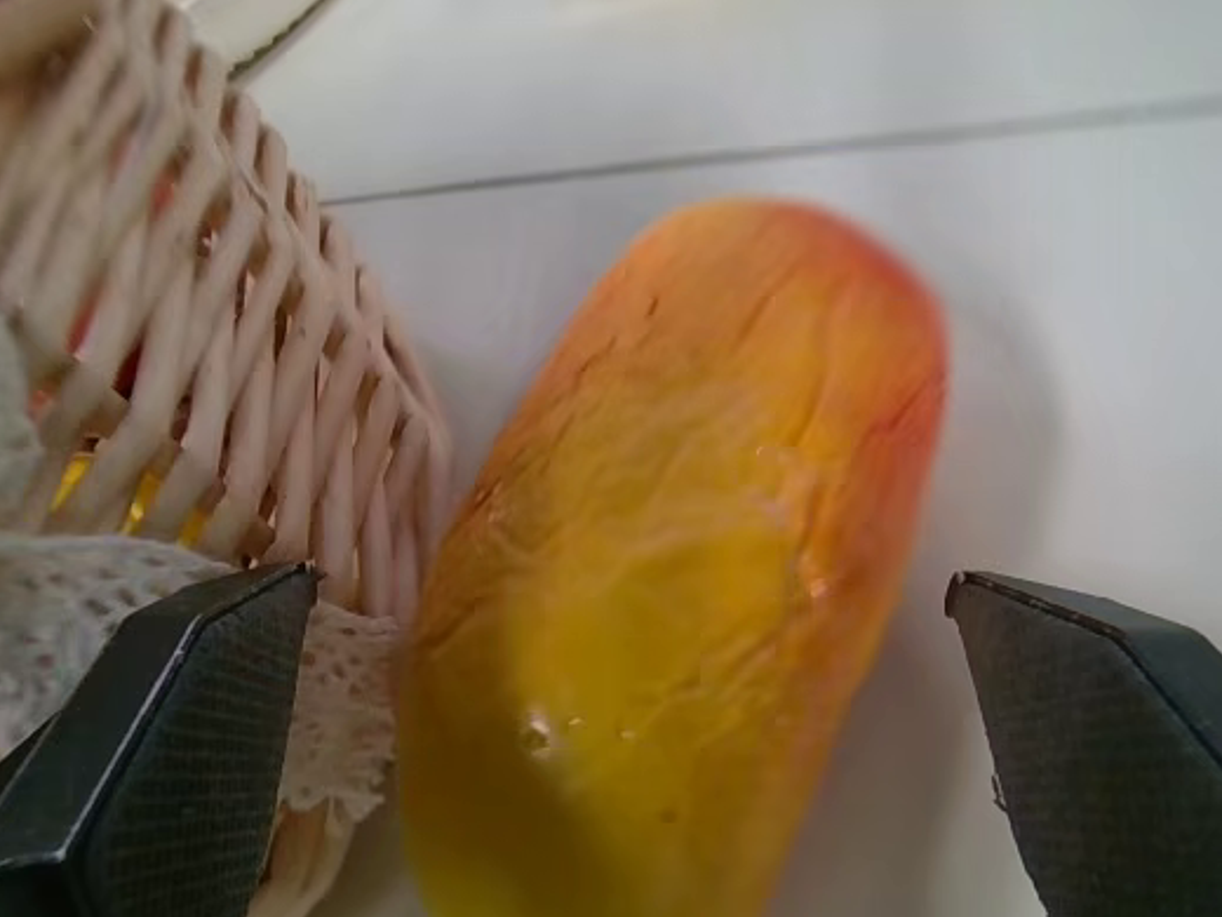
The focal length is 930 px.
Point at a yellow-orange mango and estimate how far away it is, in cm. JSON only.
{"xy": [677, 631], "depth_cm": 9.1}
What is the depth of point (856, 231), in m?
0.118
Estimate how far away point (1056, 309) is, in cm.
13.3
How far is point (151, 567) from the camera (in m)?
0.086
